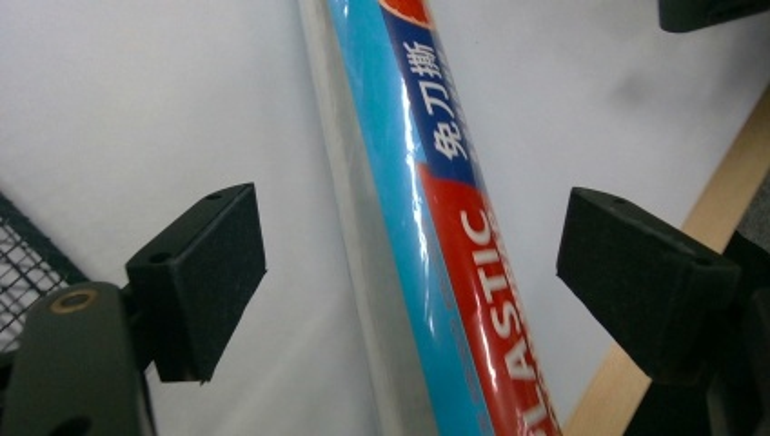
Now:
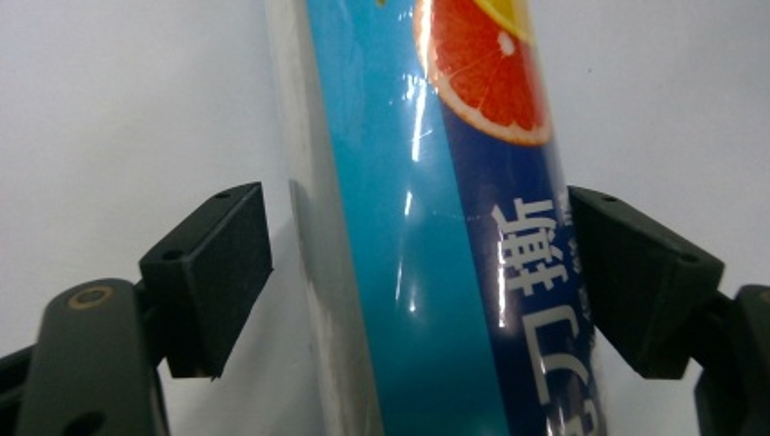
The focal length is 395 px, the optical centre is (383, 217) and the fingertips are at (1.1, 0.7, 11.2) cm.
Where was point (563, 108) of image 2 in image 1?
[464, 73]
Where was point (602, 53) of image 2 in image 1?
[482, 34]
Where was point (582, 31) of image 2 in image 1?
[470, 24]
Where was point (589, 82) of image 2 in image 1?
[478, 51]
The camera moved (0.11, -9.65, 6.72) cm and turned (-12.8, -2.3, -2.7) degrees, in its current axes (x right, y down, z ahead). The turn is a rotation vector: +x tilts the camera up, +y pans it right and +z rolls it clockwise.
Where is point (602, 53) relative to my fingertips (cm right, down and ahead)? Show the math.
Match in image 1: (482, 34)
Lens distortion: small
Corrected for the turn = (482, 34) rotated by (12.8, 2.3, 2.7) degrees = (527, -85)
Disparity in y = -85 - 53 = -138 px
Pixels from centre = -85 - 217 = -302 px
Depth = (focal length · move down - pixels from centre · move ahead) / disparity = (395 · (-9.65) - (-302) · 6.72) / (-138) = (-3811.75 - (-2029.44)) / (-138) = -1782.31 / (-138) = 12.9 cm
Right of the camera = (x - centre x) · depth / focal length = (602 - 383) · 12.9 / 395 = 7.2 cm
Down from the camera = (y - centre y) · depth / focal length = (53 - 217) · 12.9 / 395 = -5.4 cm
Offset = (right, down, depth) - fingertips = (7.2, -5.4, 12.9) - (1.1, 0.7, 11.2) = (6.1, -6.1, 1.7) cm
If I closed now, would that point be between the fingertips? no
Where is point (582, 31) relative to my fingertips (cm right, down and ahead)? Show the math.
Match in image 1: (470, 24)
Lens distortion: small
Corrected for the turn = (470, 24) rotated by (12.8, 2.3, 2.7) degrees = (514, -98)
Disparity in y = -98 - 31 = -129 px
Pixels from centre = -98 - 217 = -315 px
Depth = (focal length · move down - pixels from centre · move ahead) / disparity = (395 · (-9.65) - (-315) · 6.72) / (-129) = (-3811.75 - (-2116.8)) / (-129) = -1694.95 / (-129) = 13.1 cm
Right of the camera = (x - centre x) · depth / focal length = (582 - 383) · 13.1 / 395 = 6.6 cm
Down from the camera = (y - centre y) · depth / focal length = (31 - 217) · 13.1 / 395 = -6.2 cm
Offset = (right, down, depth) - fingertips = (6.6, -6.2, 13.1) - (1.1, 0.7, 11.2) = (5.5, -6.9, 1.9) cm
If I closed now, would that point be between the fingertips? no
